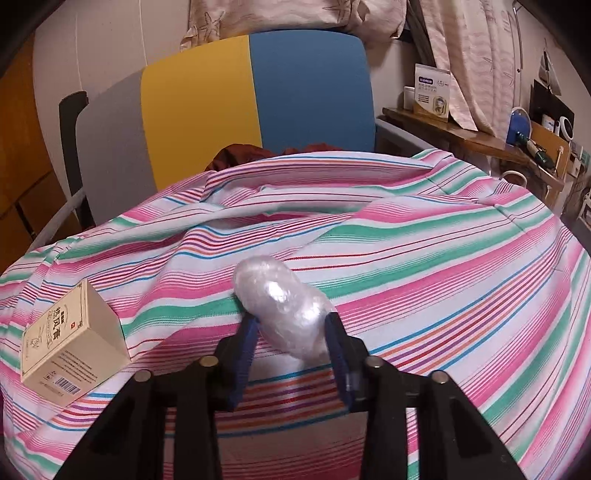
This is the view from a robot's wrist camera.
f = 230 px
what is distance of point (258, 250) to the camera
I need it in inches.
It's roughly 7.7in from the lens.
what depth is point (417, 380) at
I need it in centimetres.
It's 6.7cm away.
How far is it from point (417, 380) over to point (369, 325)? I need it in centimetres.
Looks like 7.1cm.
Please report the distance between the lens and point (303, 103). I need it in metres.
I'd say 0.568m.
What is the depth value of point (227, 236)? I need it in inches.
It's about 8.4in away.
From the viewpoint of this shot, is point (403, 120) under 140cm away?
yep
